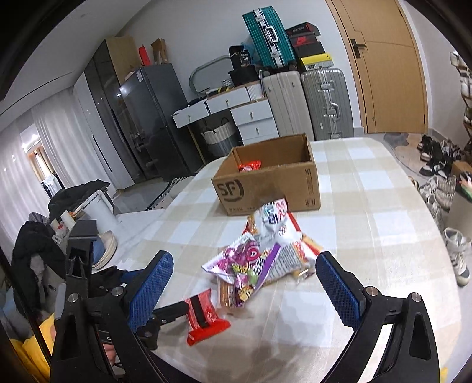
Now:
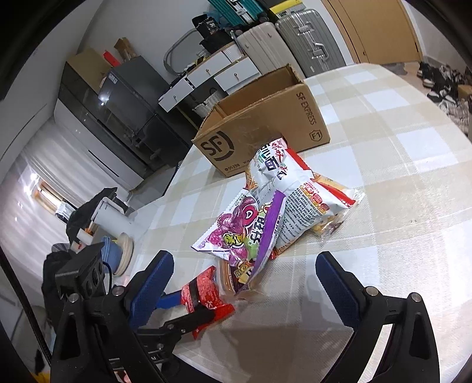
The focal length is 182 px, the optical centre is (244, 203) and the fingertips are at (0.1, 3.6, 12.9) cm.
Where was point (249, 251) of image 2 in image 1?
[250, 279]
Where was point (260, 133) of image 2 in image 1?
[268, 190]
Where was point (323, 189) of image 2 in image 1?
[307, 247]
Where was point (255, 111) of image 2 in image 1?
[270, 173]
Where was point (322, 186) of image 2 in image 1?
[307, 244]
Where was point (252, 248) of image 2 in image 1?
[253, 278]
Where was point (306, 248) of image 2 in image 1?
[285, 286]
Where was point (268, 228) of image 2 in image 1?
[266, 267]
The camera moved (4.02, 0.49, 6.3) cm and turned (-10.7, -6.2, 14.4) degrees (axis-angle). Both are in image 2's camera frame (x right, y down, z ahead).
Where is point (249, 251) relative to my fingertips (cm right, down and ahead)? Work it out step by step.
In image 1: (250, 279)
Lens distortion: small
With the camera's turn undone = (250, 279) rotated by (10.7, 6.2, -14.4) degrees = (283, 237)
Shift in x = 283 − 249 = 34 px
Pixels from centre = 283 − 244 = 39 px
Depth = (focal length × move right − pixels from centre × move ahead) / shift = (182 × 4.02 − 39 × 6.3) / 34 = (731.64 − 245.7) / 34 = 485.94 / 34 = 14.3 cm
Right of the camera ≈ 0.3 cm
Down from the camera ≈ 3.9 cm
From the fingertips = (right, down, depth) − fingertips = (0.3, 3.9, 14.3) − (0.1, 3.6, 12.9) = (0.2, 0.3, 1.4) cm
Between the fingers? maybe
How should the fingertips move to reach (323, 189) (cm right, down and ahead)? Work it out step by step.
In image 1: (307, 247)
Lens distortion: too large to triangulate
Depth ≈ 13.7 cm
Right of the camera ≈ 6.4 cm
Down from the camera ≈ -1.1 cm
From the fingertips = (right, down, depth) − fingertips = (6.4, -1.1, 13.7) − (0.1, 3.6, 12.9) = (6.3, -4.7, 0.8) cm
Between the fingers? no
